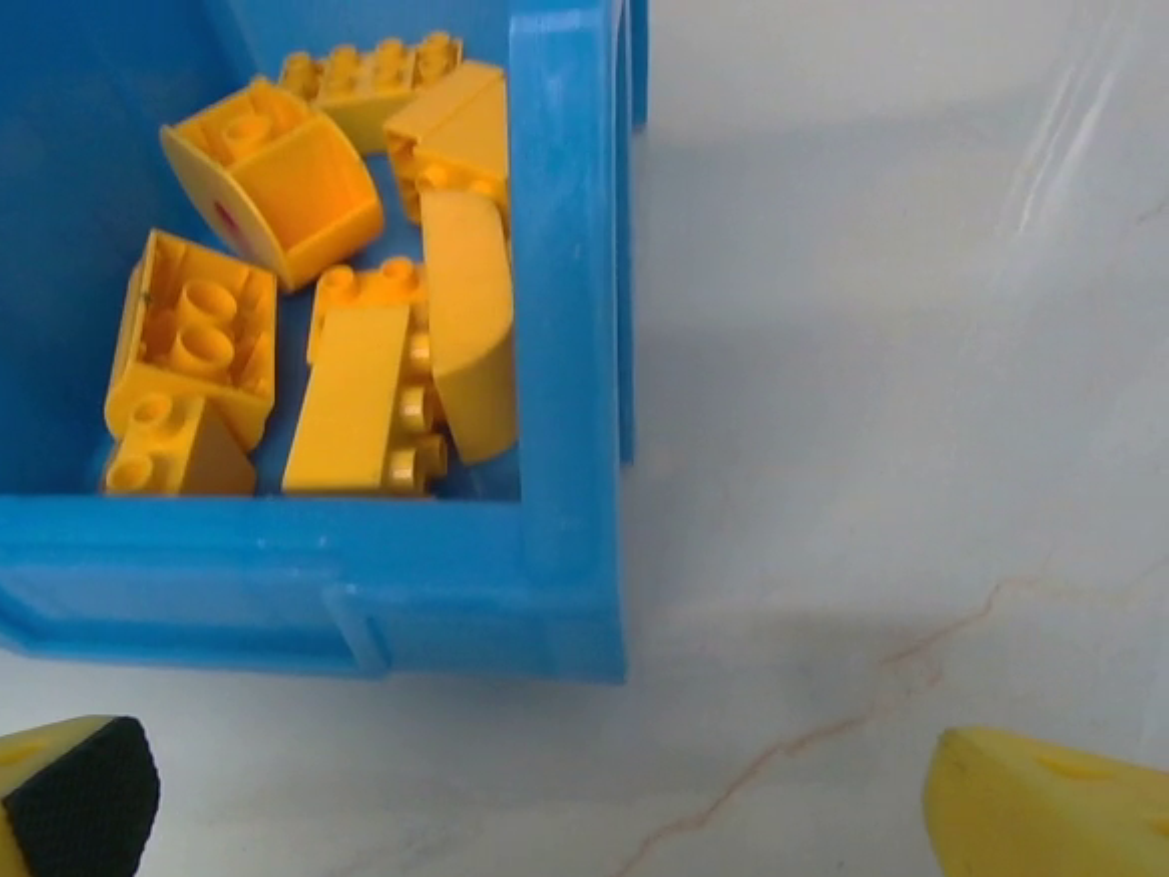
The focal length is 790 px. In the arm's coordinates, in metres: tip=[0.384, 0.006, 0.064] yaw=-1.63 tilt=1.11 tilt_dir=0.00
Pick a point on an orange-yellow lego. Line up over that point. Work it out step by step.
Orange-yellow lego: pixel (267, 165)
Spot straight below the gripper: (570, 857)
Offset right in the picture ≈ -0.069 m
Offset up in the picture ≈ 0.155 m
Picture right, in the arm's axes = (cos(yaw), sin(yaw)) = (cos(-1.63), sin(-1.63)) = (-0.059, -0.998)
Picture up, in the arm's axes = (-sin(yaw), cos(yaw)) = (0.998, -0.059)
Move = offset right × picture right + offset up × picture up = -0.069 × (-0.059, -0.998) + 0.155 × (0.998, -0.059) = (0.159, 0.060) m
Goal = tip + move = (0.384, 0.006) + (0.159, 0.060) = (0.543, 0.066) m
Length of the move = √(0.159² + 0.060²) = 0.170 m
Lined up before the move (within 0.02 m)? 0.170 ≥ 0.02, so no
